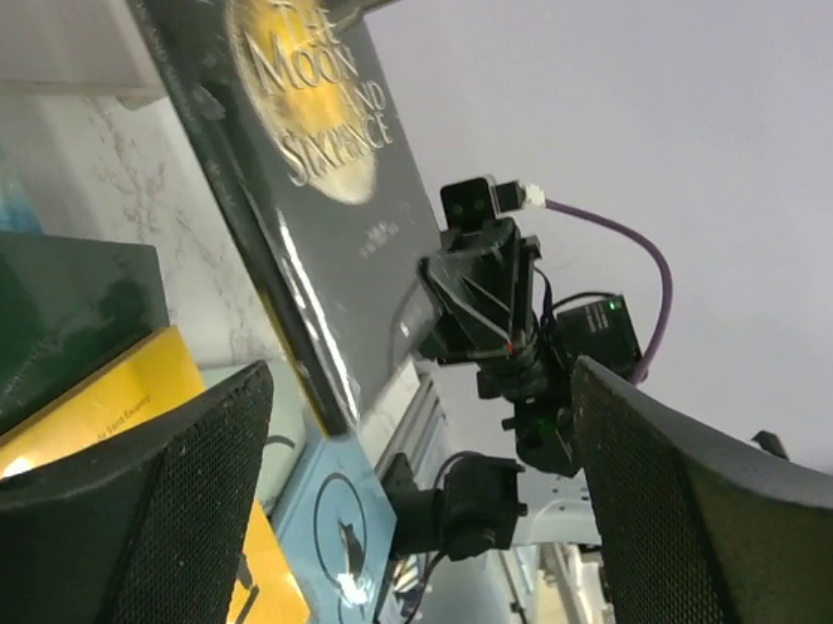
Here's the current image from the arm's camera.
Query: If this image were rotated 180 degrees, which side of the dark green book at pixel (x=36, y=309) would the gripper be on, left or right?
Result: Left.
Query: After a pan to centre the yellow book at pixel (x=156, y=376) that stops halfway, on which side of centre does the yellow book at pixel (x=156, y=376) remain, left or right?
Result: Left.
